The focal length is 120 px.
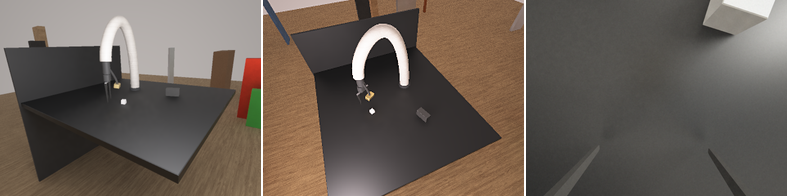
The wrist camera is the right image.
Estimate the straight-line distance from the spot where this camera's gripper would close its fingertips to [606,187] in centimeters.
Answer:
6.0

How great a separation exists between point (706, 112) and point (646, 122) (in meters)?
0.05

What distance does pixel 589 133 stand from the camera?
0.308 ft

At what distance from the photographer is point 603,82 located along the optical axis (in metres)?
0.09

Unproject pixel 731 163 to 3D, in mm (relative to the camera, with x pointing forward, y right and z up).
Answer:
(100, 64, -55)

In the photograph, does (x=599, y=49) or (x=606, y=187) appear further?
(x=606, y=187)

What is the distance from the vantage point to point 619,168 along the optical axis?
0.328 feet

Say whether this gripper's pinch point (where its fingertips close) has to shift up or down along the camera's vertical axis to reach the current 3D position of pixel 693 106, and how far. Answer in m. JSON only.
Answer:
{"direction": "up", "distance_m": 0.031}

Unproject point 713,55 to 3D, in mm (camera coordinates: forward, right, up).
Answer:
(84, 41, 30)

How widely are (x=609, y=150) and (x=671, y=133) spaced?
0.05 m

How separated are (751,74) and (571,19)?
132mm

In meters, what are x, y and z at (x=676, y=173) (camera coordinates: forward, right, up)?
(0.102, 0.017, -0.065)

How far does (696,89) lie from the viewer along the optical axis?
88 millimetres

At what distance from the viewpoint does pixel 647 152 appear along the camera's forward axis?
9.8 cm

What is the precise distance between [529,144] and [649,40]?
12.4 cm

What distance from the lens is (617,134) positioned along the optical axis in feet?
0.31

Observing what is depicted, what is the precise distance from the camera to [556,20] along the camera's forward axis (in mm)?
79

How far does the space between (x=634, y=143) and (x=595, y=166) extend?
0.04 metres

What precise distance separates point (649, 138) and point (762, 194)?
11.6 cm

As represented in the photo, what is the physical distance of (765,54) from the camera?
0.08 meters

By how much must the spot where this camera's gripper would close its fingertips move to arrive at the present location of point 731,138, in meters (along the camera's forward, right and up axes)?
(0.008, 0.063, 0.005)

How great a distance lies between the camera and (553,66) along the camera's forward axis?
0.276 feet

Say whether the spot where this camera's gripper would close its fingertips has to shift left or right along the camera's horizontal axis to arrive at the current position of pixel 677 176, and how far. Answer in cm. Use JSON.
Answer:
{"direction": "right", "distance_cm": 2.0}
